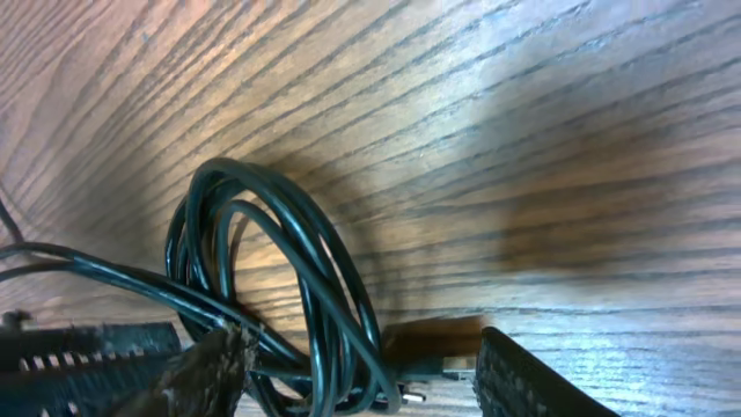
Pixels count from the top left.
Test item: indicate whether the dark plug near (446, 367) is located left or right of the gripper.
Right
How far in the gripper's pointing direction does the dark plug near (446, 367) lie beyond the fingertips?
0.025 m
